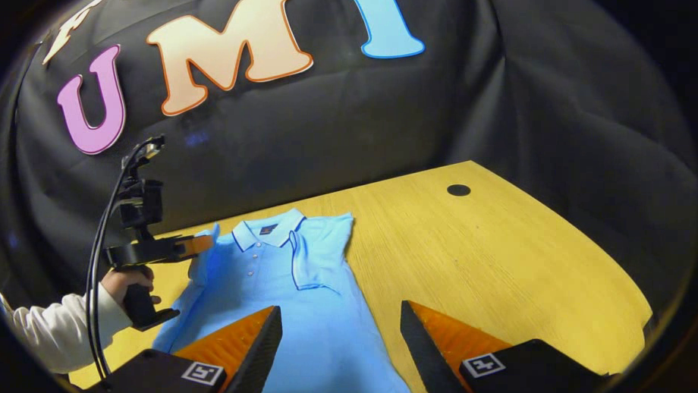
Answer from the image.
Question: the camera and point column 166, row 146 more than 20 cm apart? Reply YES or NO.
Answer: YES.

Question: How far does the camera sit from point column 532, row 110?
Answer: 58 cm.

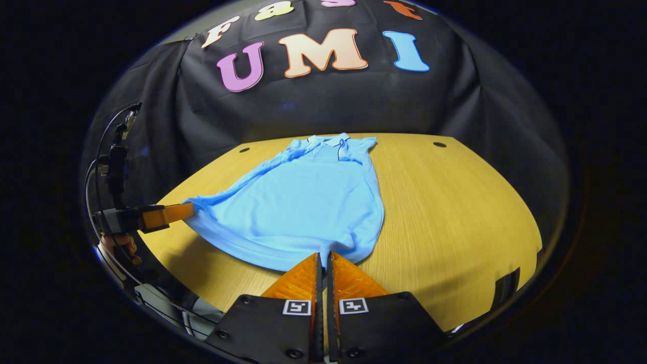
Question: the camera and point column 382, row 132 more than 30 cm apart? Reply YES or NO.
Answer: YES.

Question: How far does the camera sit from point column 342, row 276?
Answer: 10 cm.

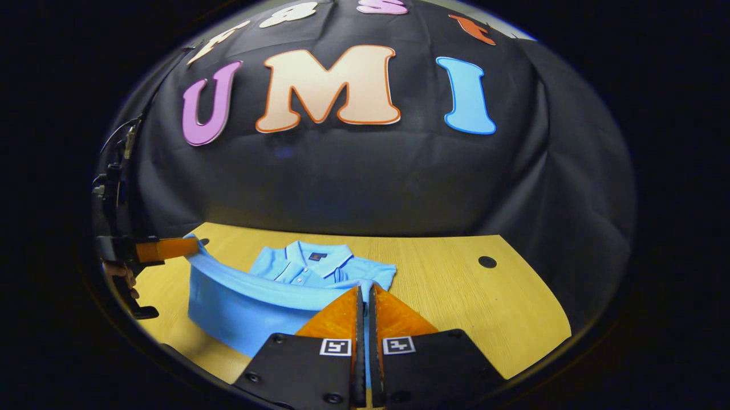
Question: the camera and point column 370, row 159 more than 20 cm apart? Reply YES or NO.
Answer: YES.

Question: How far does the camera sit from point column 410, row 127?
Answer: 40 cm.

